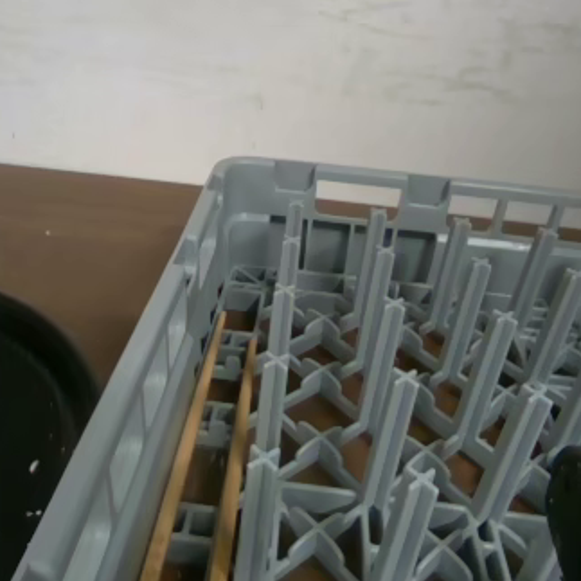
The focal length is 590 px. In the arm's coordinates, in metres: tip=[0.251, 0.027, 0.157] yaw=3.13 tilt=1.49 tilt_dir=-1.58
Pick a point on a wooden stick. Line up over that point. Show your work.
Wooden stick: pixel (162, 531)
Going straight down, the gripper lands: below the image
Gap right in the image: about -0.032 m
Gap up in the image: about 0.094 m
Image right, in the arm's axes = (cos(yaw), sin(yaw)) = (cos(3.13), sin(3.13)) = (-1.000, 0.012)
Image up, in the arm's axes = (-sin(yaw), cos(yaw)) = (-0.012, -1.000)
Move = gap right * image right + gap up * image up = -0.032 * (-1.000, 0.012) + 0.094 * (-0.012, -1.000) = (0.031, -0.094) m
Goal = tip + move = (0.251, 0.027) + (0.031, -0.094) = (0.282, -0.067) m
Length of the move = sqrt(0.031^2 + (-0.094)^2) = 0.099 m
Lined up already (within 0.02 m)? 0.099 >= 0.02, so no
